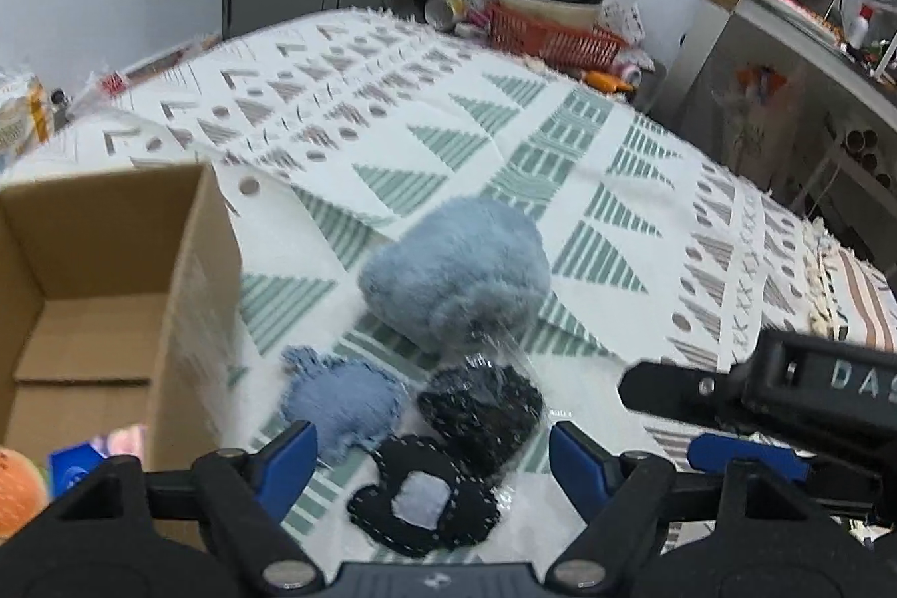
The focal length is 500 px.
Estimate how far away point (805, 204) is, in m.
0.85
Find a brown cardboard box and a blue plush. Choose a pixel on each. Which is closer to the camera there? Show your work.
Brown cardboard box: at (82, 310), depth ≈ 27.1 cm
Blue plush: at (471, 268), depth ≈ 23.9 cm
Comparison: 23.9 < 27.1
Answer: blue plush
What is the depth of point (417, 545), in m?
0.21
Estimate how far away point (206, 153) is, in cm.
37.0
